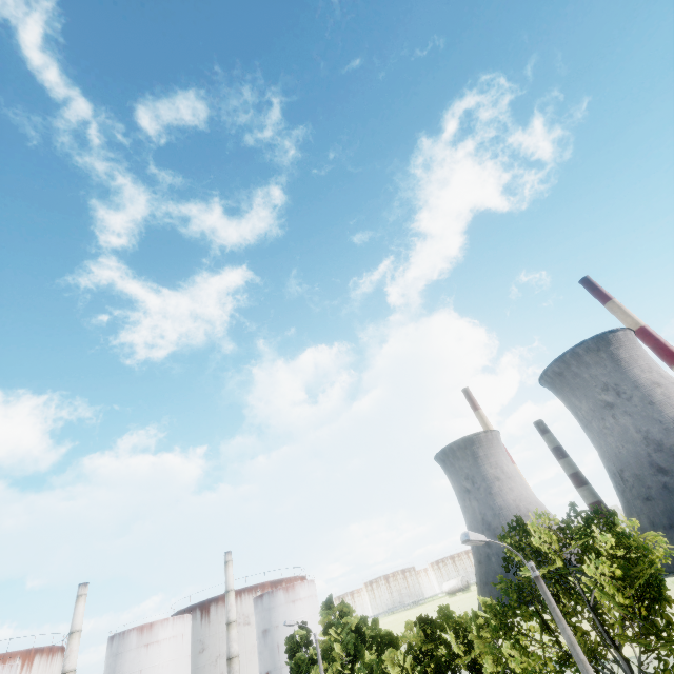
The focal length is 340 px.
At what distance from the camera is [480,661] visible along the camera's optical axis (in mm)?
22234

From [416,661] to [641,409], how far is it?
76542mm

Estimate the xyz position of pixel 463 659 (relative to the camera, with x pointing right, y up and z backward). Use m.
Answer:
(8.26, -21.01, -21.94)

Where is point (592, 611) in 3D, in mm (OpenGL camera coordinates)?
(11249, -12084, -14844)

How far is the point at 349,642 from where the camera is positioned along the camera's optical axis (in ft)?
94.3

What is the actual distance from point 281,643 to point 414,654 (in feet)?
170

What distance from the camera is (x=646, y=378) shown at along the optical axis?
242 ft

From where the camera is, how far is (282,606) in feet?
214

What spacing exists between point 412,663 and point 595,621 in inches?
589

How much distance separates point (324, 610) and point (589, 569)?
28394mm

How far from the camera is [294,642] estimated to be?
38.8m

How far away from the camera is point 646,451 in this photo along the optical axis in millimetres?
67688

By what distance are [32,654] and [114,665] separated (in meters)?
48.4

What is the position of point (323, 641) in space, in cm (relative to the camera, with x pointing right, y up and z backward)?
(-120, -2782, -3075)

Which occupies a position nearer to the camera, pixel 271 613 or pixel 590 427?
pixel 271 613

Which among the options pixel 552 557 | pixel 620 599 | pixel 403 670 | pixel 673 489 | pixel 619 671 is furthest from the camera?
pixel 673 489

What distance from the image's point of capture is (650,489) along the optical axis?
6556cm

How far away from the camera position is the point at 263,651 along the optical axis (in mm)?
62438

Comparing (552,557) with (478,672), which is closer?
(552,557)

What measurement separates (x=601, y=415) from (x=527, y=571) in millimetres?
80000

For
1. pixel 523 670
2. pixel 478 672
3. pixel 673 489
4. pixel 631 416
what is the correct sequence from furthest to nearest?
pixel 631 416 → pixel 673 489 → pixel 478 672 → pixel 523 670

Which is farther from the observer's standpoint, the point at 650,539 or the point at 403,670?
the point at 403,670

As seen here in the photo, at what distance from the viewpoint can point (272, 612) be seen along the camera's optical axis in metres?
64.9
